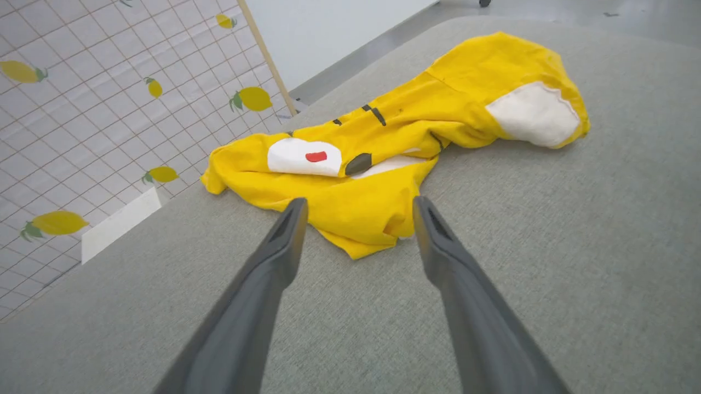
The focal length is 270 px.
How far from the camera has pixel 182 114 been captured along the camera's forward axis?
27.40 inches

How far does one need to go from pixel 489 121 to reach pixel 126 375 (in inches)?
13.56

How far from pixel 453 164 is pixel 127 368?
30.6 centimetres

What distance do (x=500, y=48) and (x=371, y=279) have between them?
243 mm

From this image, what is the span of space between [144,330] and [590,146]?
0.398 metres

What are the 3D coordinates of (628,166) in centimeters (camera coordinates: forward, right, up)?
(20.0, 22.1, 1.7)

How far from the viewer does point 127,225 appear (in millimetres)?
653

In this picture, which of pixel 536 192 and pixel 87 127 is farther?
pixel 87 127

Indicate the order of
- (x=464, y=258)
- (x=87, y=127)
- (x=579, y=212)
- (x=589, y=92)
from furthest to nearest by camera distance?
(x=87, y=127) > (x=589, y=92) > (x=579, y=212) > (x=464, y=258)

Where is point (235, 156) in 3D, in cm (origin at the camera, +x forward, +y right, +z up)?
(27.6, -11.8, 3.3)

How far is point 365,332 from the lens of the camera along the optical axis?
0.552ft

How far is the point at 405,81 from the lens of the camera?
0.361 meters

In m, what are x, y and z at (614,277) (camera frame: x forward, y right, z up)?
(0.158, 0.166, -0.056)

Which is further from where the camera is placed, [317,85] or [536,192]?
[317,85]

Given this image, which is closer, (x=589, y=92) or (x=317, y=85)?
(x=589, y=92)

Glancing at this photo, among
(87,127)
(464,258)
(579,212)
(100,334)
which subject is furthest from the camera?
(87,127)

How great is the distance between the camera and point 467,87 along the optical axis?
0.812 ft

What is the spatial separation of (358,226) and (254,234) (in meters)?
0.106

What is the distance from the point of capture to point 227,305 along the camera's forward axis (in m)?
0.063

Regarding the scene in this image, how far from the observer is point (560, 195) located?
0.199 meters

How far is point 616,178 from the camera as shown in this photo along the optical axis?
19.7cm

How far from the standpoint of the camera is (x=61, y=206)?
24.15 inches

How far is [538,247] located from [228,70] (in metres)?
0.795
